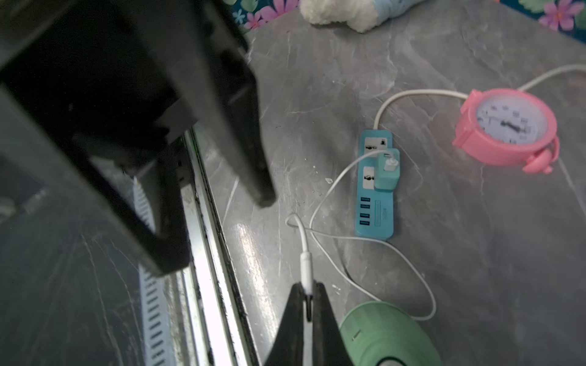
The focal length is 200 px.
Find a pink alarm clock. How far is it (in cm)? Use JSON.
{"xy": [507, 125], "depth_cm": 29.5}
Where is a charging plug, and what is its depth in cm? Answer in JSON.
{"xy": [387, 168], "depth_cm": 26.9}
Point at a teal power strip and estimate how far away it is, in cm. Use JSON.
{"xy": [375, 219], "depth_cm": 27.9}
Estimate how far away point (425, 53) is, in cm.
43.4
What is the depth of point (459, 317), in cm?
24.4
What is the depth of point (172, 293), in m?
0.303
